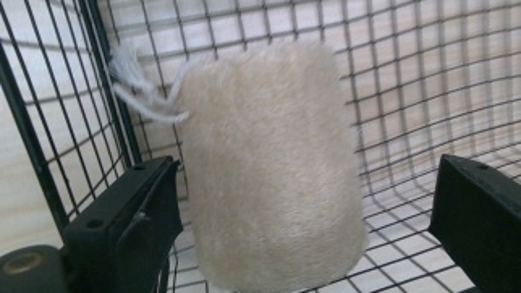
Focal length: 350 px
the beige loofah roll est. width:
6 cm
